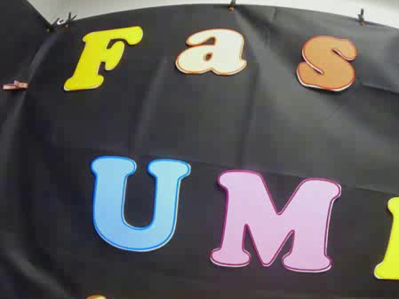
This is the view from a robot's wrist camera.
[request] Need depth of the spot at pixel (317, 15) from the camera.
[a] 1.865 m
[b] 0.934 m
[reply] b
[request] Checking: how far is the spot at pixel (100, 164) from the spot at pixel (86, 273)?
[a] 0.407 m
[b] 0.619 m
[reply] a
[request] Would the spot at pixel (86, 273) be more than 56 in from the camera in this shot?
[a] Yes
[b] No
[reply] b
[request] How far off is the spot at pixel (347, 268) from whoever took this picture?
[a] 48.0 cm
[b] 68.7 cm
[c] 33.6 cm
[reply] b
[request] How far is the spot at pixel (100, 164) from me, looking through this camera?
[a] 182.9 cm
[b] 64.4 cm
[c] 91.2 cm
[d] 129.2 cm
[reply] c
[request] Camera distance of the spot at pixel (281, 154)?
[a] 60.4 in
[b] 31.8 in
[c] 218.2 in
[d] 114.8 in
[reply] b
